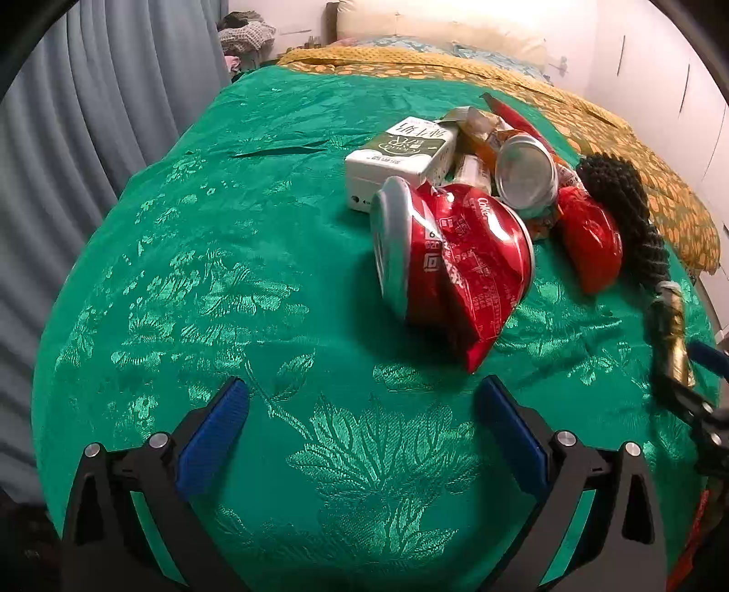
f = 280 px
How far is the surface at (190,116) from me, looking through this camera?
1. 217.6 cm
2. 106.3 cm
2
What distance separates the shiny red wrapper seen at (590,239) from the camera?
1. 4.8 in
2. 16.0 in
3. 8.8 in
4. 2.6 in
1
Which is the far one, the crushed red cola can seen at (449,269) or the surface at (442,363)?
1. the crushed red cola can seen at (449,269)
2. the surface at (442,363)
2
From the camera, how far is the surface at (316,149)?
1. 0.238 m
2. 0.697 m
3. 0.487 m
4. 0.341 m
1
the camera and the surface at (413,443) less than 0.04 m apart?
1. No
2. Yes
1
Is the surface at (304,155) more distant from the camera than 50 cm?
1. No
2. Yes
1
